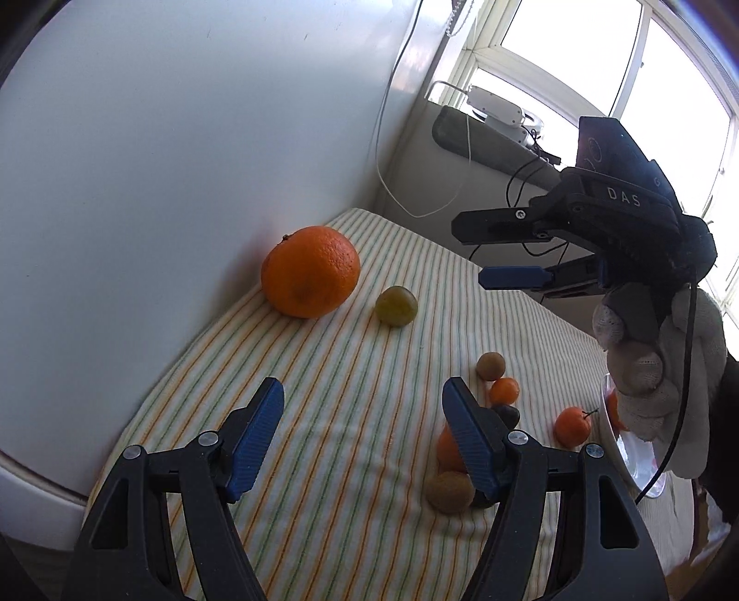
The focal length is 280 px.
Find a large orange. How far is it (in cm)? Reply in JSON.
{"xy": [311, 272], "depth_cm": 17.4}
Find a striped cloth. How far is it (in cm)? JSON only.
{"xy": [335, 518], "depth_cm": 11.1}
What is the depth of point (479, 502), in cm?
12.9
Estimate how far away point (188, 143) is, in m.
0.086
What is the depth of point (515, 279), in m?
0.189
